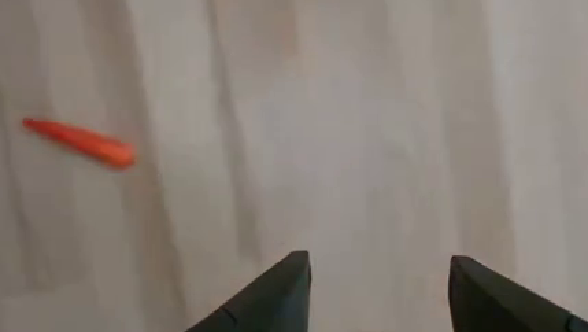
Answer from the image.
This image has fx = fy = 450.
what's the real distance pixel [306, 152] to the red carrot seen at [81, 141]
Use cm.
About 12.4 cm
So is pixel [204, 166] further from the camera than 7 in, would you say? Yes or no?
Yes
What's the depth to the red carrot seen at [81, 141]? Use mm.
About 249 mm
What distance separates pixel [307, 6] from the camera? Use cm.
About 28.4 cm
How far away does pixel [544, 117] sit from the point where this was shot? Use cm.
About 32.2 cm
